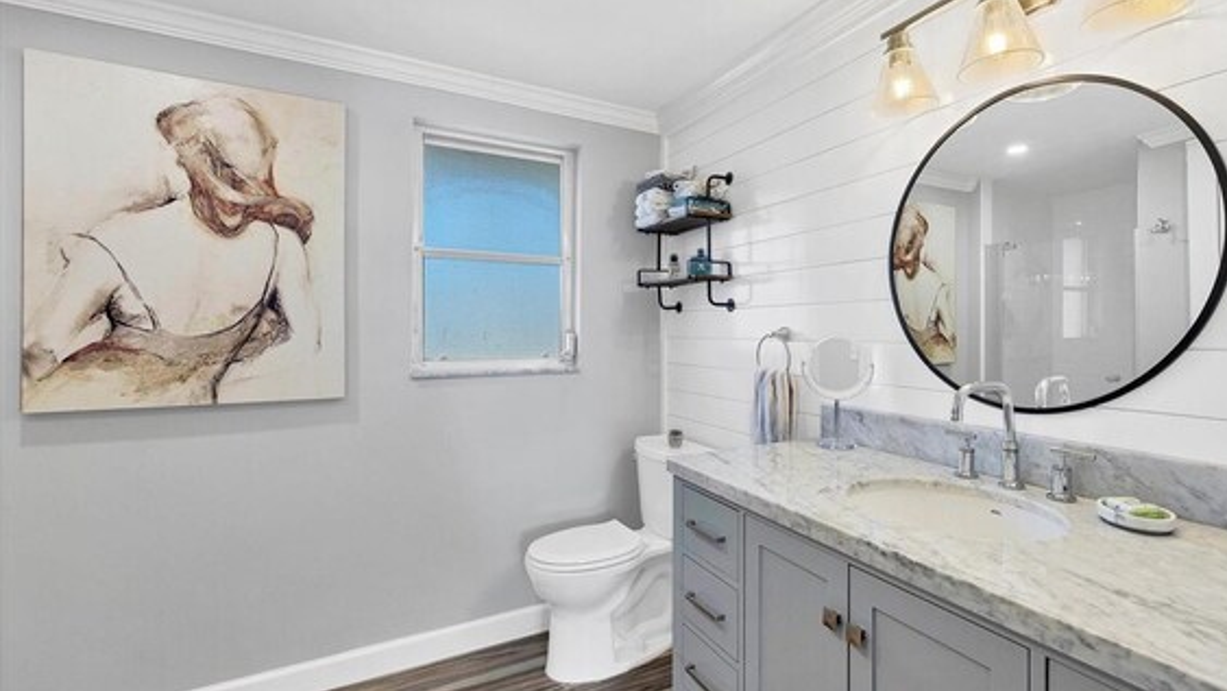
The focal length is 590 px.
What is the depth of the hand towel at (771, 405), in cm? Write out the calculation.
Edge pixels: (772, 367), (772, 443)
Real span ≈ 26.5 cm
Apparent span = 443 - 367 = 76 px
Depth = focal length * real span / apparent span = 590 * 26.5 / 76 = 205.7 cm
